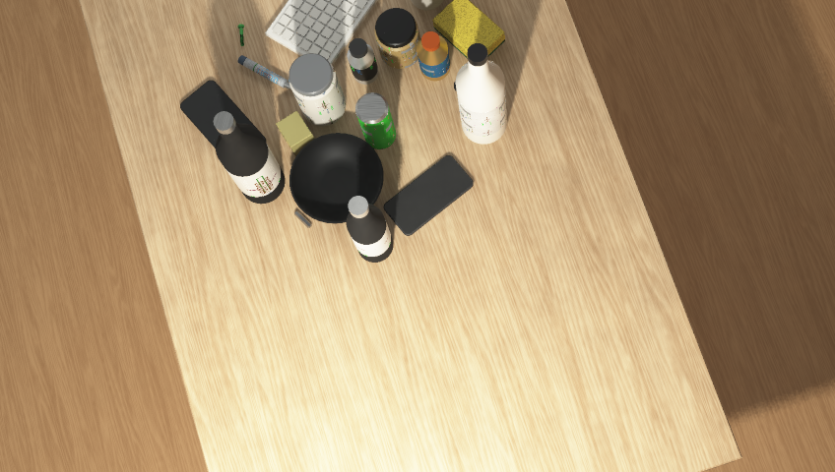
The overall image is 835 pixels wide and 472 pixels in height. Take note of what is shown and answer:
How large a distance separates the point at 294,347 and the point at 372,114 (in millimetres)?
397

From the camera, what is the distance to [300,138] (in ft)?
7.329

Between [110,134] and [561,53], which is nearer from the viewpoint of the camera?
[561,53]

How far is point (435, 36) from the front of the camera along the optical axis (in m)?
2.196

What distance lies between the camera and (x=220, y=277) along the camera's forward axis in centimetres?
223.9

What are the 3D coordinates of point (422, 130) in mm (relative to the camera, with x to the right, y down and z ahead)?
(9, -177, 2277)

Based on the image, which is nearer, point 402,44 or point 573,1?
point 402,44

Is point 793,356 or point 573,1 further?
point 573,1

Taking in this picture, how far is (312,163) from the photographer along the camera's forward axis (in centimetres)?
226.2

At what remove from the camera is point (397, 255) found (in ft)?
7.298

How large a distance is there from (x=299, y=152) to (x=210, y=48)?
272 millimetres

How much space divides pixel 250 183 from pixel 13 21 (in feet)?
3.878

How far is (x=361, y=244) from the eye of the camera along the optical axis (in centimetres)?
211.5

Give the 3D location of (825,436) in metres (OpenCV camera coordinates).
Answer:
(0.805, 0.395, 2.681)

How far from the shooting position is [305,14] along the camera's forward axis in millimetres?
2334

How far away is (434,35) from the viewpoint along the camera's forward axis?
2196 millimetres

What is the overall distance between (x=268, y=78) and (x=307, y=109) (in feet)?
0.442
